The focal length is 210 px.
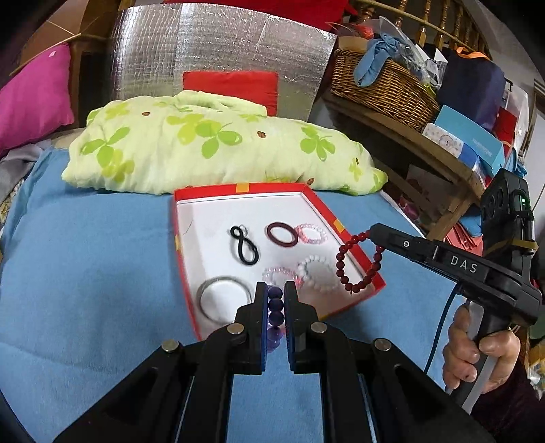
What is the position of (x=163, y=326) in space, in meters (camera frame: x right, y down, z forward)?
(-0.120, 0.103, 0.193)

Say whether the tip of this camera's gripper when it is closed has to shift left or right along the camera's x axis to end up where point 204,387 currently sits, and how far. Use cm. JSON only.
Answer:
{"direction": "left", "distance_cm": 1.9}

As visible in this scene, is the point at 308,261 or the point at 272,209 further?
the point at 272,209

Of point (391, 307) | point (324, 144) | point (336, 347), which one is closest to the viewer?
point (336, 347)

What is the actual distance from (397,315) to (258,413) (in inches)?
9.88

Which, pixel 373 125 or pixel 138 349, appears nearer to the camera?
pixel 138 349

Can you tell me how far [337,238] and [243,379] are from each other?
0.278 metres

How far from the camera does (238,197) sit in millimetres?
382

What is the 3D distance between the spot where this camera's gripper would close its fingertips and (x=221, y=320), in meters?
0.118

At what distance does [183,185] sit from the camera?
34.5cm

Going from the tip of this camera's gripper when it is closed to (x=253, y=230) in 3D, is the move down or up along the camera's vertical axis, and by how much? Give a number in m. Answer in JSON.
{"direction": "up", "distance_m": 0.039}

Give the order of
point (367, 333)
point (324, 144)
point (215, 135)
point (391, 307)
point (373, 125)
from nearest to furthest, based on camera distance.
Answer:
point (367, 333) < point (391, 307) < point (215, 135) < point (324, 144) < point (373, 125)

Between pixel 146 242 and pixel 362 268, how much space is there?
1.112ft

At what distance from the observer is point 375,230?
178mm

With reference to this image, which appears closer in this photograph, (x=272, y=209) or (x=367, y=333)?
(x=367, y=333)

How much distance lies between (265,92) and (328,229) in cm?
71.8

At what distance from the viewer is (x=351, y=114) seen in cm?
75.2

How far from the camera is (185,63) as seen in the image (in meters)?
0.610

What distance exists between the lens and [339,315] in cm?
25.5

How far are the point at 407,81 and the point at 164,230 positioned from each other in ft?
2.809

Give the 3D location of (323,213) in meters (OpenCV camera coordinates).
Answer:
(0.099, -0.039, 0.395)

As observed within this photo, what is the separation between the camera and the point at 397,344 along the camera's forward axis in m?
0.233

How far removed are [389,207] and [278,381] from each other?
1.860 feet

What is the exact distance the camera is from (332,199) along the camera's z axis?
481 mm

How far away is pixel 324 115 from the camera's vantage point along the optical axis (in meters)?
0.991

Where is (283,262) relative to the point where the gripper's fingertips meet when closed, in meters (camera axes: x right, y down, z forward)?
(0.016, 0.007, 0.165)

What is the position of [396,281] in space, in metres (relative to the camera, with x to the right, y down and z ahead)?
(0.230, 0.089, 0.329)
